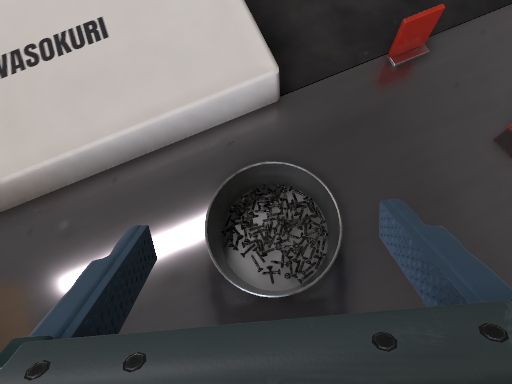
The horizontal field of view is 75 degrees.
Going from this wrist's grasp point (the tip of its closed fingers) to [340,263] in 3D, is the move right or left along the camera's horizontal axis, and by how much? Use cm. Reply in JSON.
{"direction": "right", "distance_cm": 5.5}

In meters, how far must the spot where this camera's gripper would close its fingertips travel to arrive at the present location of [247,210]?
0.080

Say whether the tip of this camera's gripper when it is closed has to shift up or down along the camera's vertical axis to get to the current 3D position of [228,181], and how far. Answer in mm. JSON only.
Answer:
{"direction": "up", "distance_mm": 26}

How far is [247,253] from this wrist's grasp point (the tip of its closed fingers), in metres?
0.079

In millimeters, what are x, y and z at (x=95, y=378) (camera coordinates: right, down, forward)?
(-32, 37, 65)

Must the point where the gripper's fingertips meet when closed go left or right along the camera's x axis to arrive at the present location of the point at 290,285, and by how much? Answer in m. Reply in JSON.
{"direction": "right", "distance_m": 0.020}

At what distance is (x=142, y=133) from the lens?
0.242 meters

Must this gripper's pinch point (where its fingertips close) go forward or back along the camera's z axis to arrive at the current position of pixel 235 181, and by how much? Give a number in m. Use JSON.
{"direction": "forward", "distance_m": 0.059}

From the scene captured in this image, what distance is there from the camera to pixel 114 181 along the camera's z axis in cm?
26.4

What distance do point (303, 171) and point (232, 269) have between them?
86mm

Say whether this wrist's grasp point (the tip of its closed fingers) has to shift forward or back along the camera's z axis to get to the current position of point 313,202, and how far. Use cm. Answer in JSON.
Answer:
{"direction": "forward", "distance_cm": 7.9}

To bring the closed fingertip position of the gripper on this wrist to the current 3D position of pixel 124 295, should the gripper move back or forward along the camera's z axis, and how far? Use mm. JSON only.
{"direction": "back", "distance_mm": 34}

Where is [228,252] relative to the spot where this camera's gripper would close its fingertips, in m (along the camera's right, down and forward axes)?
(-0.024, 0.025, 0.075)

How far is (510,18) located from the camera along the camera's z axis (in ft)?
0.908

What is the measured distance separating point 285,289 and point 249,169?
0.086 m

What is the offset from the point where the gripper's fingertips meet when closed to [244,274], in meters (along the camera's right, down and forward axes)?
(-0.012, 0.039, 0.070)

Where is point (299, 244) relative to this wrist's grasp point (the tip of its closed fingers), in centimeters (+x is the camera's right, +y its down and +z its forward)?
(2.7, 1.8, 7.1)

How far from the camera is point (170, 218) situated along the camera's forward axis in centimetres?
25.1

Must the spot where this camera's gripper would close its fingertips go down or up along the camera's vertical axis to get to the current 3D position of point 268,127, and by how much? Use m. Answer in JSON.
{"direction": "up", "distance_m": 0.071}

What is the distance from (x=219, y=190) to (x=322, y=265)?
84 millimetres
